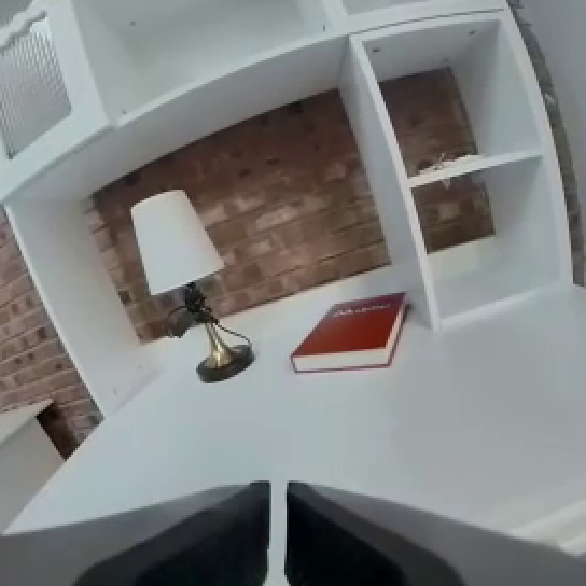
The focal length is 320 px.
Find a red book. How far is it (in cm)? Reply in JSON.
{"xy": [352, 330], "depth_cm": 57.7}
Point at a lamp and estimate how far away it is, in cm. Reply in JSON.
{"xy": [177, 261], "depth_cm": 56.8}
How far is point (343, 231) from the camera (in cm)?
78.7
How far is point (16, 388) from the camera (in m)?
1.05
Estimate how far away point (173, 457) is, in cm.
45.8
